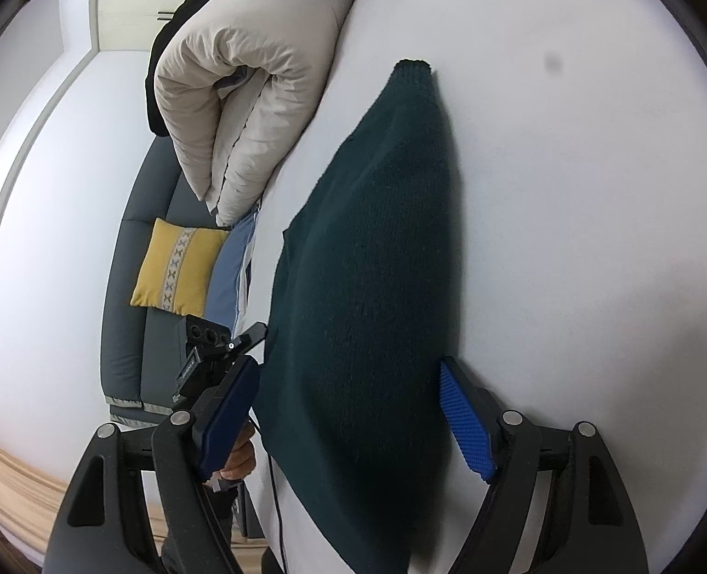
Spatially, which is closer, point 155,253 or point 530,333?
point 530,333

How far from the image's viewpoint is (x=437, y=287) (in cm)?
12.3

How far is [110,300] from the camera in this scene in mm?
1044

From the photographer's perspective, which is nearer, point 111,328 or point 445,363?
point 445,363

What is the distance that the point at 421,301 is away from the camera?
0.12 metres

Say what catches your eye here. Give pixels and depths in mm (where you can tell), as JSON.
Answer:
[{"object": "grey sofa", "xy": [137, 265], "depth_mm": 1141}, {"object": "yellow cushion", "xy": [178, 265], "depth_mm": 1090}, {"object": "beige duvet", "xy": [243, 100]}, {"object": "green garment", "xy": [371, 275]}, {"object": "bed", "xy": [583, 219]}]

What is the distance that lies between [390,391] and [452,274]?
6.1 centimetres

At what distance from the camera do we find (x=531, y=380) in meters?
0.08

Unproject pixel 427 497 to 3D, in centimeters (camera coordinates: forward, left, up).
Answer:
(10.9, -3.8, -10.5)

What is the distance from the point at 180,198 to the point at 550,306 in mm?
1633

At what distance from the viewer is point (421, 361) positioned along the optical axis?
12.0 cm

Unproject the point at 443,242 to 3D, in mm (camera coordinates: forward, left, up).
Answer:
(126, -42, 21)

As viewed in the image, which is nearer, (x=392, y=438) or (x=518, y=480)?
(x=518, y=480)

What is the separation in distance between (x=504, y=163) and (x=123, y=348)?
1574 mm

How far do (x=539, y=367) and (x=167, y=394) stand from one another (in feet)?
5.07

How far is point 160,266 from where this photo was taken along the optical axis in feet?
3.52

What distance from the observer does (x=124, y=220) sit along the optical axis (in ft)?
3.75

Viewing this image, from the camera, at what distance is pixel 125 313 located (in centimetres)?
107.2
